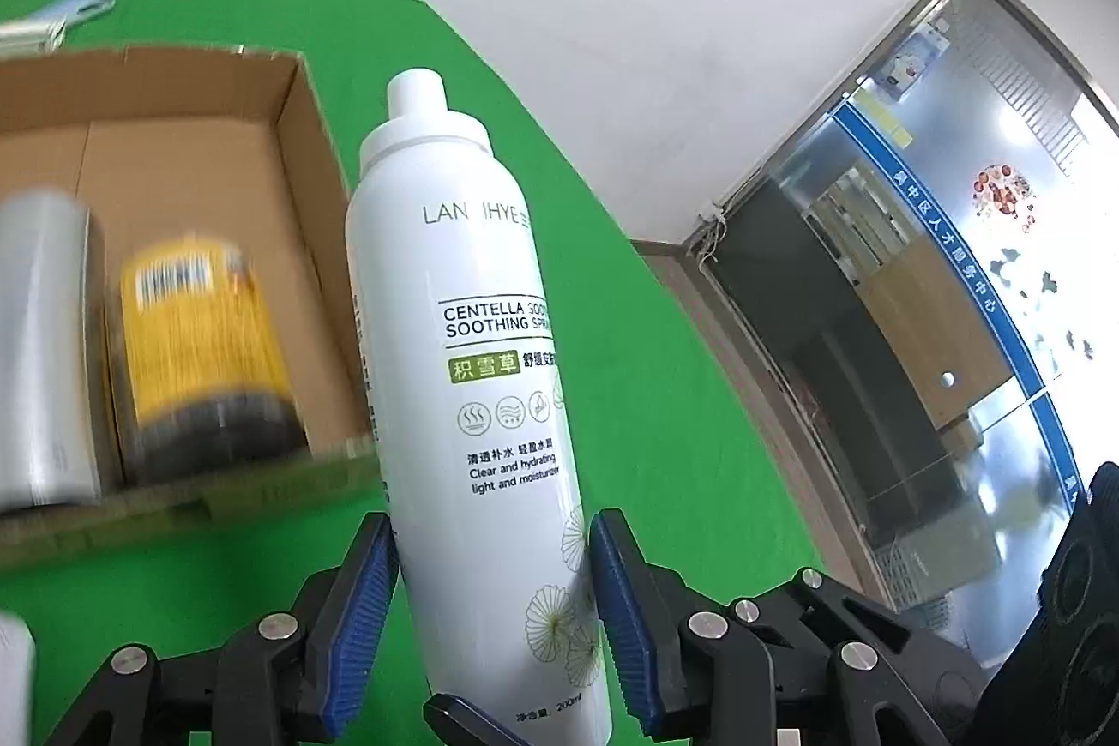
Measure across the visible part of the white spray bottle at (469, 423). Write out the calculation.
Real span ~ 3.8 cm
Endpoints: (376, 439), (563, 407)
Span in the image = sqrt((563 - 376)**2 + (439 - 407)**2) = 190 px
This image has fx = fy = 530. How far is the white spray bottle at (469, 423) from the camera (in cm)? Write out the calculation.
Depth = focal length * real span / span in the image = 530 * 3.8 / 190 = 10.6 cm
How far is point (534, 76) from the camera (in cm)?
118.3
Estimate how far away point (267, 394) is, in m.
0.199
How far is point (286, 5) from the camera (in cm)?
57.5
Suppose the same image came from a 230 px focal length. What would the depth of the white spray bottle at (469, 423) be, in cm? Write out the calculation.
Depth = focal length * real span / span in the image = 230 * 3.8 / 190 = 4.6 cm
